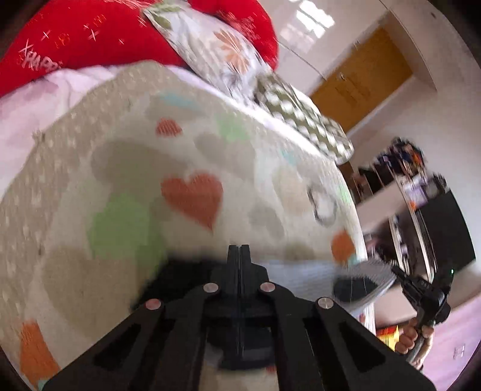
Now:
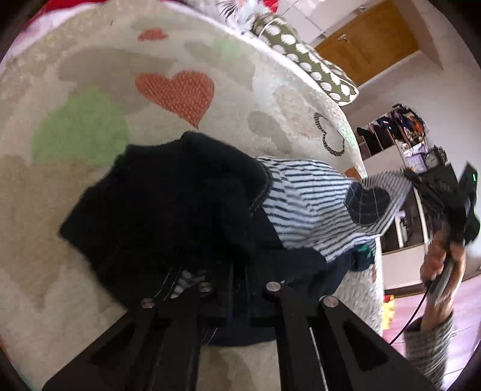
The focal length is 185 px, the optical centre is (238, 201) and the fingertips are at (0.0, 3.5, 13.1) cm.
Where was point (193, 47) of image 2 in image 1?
[203, 141]
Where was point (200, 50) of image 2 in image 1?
[209, 144]
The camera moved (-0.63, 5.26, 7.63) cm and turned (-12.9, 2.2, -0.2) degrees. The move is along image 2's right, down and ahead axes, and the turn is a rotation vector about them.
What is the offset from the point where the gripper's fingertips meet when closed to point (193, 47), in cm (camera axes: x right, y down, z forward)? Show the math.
In image 1: (203, 141)
Lens distortion: too large to triangulate
Estimated depth: about 18.7 cm
Right of the camera: about -6.4 cm
Down from the camera: about -21.7 cm
From the fingertips = (right, down, depth) - fingertips = (-6.4, -21.7, 18.7) - (0.0, 3.5, 13.1) = (-6.4, -25.2, 5.6) cm
Would the fingertips close on that exact spot? no
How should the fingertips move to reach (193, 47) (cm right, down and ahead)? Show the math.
In image 1: (203, 141)
Lens distortion: too large to triangulate
Estimated depth: about 18.8 cm
Right of the camera: about -6.4 cm
Down from the camera: about -21.8 cm
From the fingertips = (right, down, depth) - fingertips = (-6.4, -21.8, 18.8) - (0.0, 3.5, 13.1) = (-6.4, -25.3, 5.7) cm
Would the fingertips close on that exact spot? no
